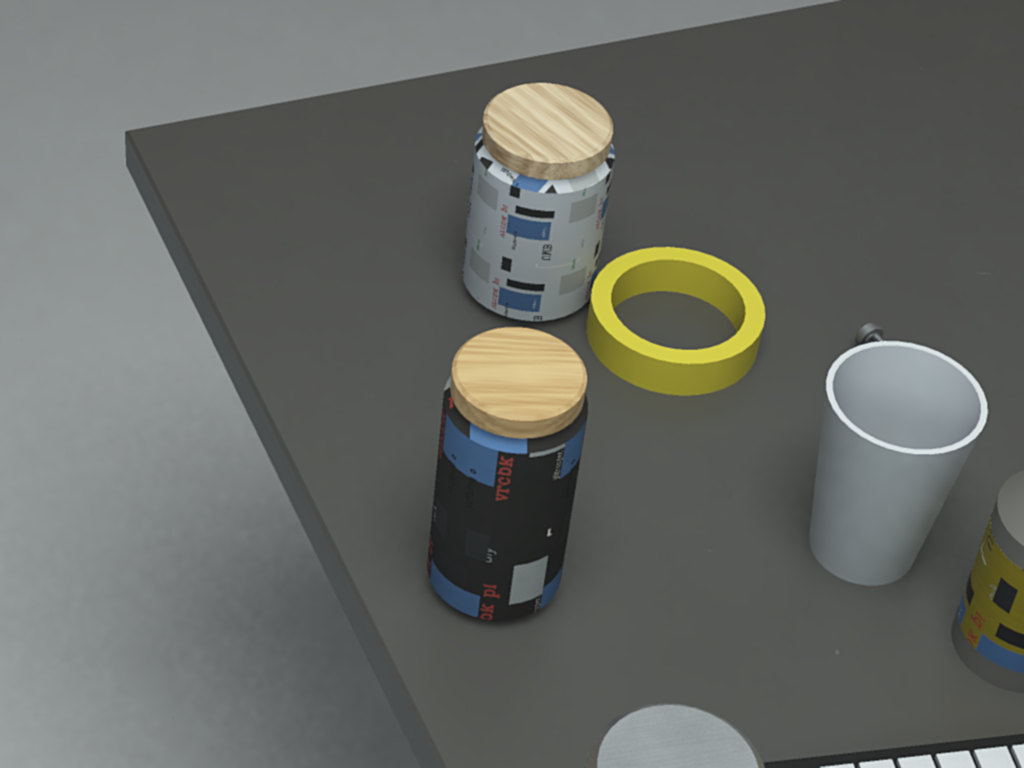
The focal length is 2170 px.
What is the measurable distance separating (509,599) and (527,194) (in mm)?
232

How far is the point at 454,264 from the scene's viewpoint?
1256 mm

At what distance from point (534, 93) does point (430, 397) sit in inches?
6.91

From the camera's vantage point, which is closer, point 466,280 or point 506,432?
point 506,432

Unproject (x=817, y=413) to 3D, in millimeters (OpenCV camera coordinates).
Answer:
(168, 16, 1194)

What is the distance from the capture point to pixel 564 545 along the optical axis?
105.3 centimetres

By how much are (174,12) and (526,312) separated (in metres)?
1.387

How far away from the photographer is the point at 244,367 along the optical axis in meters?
1.180

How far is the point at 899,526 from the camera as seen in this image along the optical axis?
3.499 feet

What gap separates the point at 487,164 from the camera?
3.825 feet

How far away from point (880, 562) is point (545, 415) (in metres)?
0.221

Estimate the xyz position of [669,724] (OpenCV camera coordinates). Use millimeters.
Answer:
(65, 140, 890)

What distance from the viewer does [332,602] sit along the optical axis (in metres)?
1.873

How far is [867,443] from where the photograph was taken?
3.373 ft

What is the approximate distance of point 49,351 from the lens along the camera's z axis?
2.065 m

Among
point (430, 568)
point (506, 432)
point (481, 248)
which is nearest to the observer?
point (506, 432)

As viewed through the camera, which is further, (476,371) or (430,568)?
(430,568)

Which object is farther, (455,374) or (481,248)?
(481,248)

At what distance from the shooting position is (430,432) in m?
1.155

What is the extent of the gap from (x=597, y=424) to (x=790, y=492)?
0.110 meters

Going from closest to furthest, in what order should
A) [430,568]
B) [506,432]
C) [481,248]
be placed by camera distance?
1. [506,432]
2. [430,568]
3. [481,248]

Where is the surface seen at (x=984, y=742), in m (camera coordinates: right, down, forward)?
(0.222, 0.168, 1.021)
